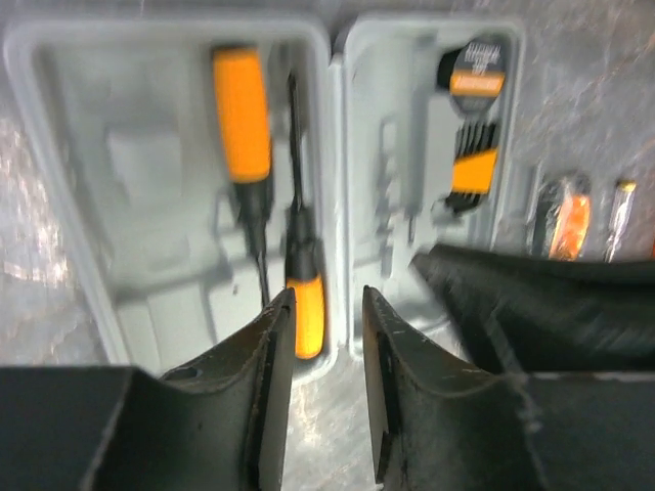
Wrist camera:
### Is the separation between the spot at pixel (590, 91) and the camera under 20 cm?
no

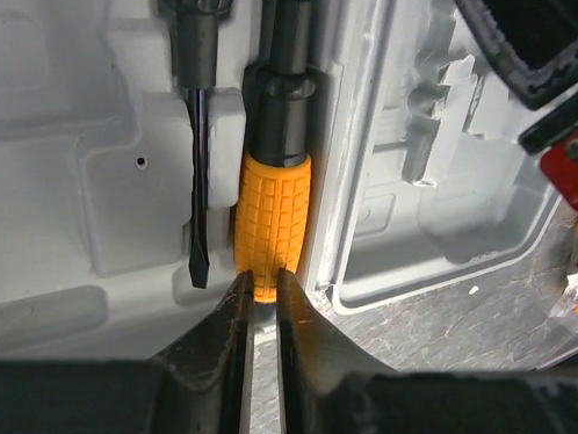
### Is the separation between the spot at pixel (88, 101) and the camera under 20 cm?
yes

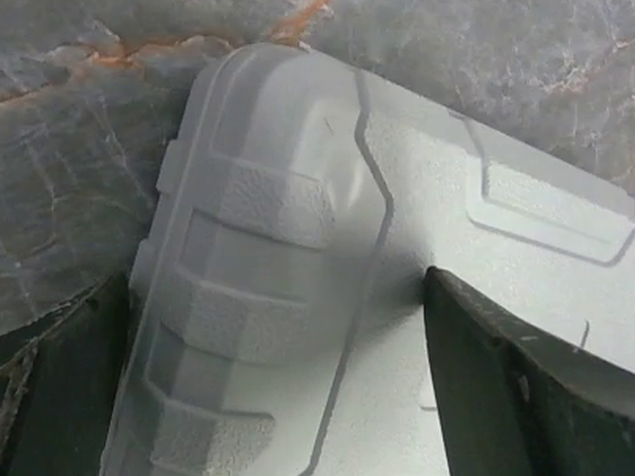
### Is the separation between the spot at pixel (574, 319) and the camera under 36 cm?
yes

